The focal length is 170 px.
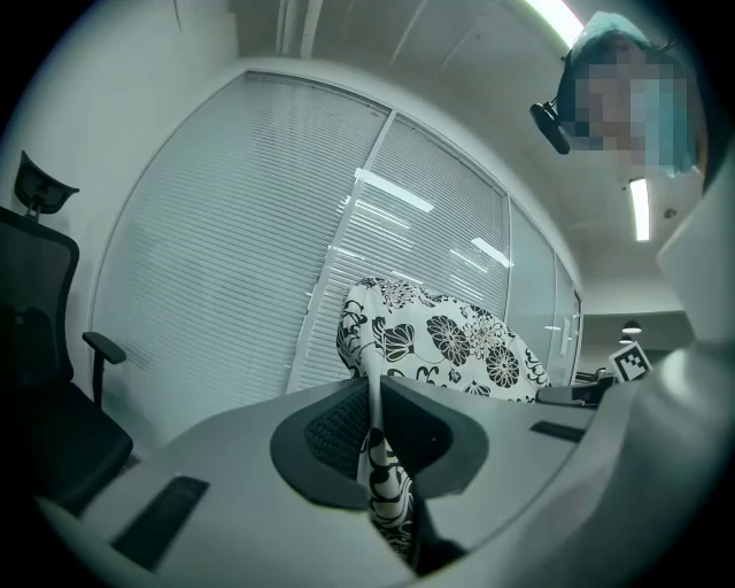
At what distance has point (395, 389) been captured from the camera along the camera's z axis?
8.3cm

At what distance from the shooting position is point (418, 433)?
0.208ft

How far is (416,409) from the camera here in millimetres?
67

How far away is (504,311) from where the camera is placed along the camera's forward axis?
2.004ft

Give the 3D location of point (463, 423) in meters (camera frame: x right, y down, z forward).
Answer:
(0.036, 0.049, 0.051)

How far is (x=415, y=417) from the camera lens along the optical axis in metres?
0.07

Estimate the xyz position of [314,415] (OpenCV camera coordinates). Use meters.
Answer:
(-0.022, 0.048, 0.059)

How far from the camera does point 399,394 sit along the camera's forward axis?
79 millimetres

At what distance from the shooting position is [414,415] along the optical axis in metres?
0.07

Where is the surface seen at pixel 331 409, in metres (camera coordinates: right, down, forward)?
(-0.016, 0.049, 0.065)

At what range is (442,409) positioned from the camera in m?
0.06

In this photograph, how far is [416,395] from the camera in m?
0.08
